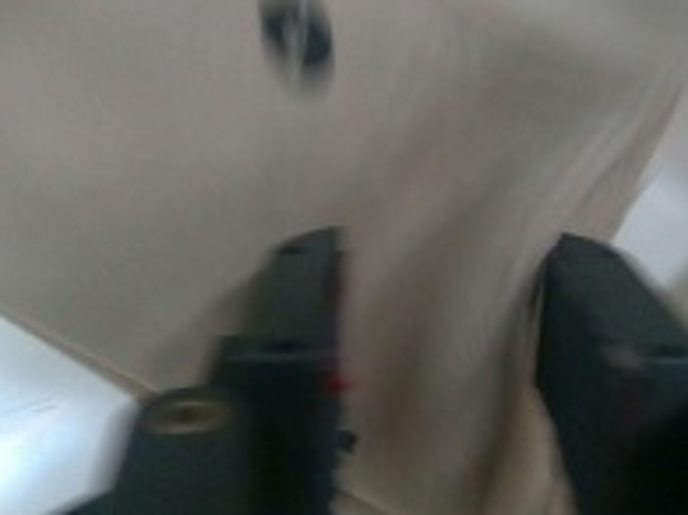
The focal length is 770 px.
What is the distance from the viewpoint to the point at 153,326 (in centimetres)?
13.6

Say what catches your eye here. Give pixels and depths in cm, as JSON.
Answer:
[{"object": "cloth", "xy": [467, 308], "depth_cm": 11.0}]

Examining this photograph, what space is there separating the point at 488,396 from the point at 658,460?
0.118 ft

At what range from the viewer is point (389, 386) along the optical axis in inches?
4.56

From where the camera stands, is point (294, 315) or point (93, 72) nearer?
point (294, 315)

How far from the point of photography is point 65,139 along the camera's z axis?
134 mm

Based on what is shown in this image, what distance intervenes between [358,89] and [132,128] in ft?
0.131

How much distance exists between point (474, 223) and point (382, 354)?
0.025 meters

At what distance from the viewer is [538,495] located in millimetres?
106

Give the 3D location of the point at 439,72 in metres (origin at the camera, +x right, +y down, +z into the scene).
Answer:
(0.017, -0.033, 0.135)

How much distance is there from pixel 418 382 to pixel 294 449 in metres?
0.039

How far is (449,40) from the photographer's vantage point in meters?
0.137

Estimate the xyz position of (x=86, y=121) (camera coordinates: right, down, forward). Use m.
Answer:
(-0.045, -0.024, 0.134)

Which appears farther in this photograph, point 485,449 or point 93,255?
point 93,255

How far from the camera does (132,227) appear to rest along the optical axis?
0.449 ft

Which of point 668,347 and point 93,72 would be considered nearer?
point 668,347

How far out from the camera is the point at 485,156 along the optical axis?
12.6 centimetres

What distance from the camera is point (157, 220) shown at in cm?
13.7
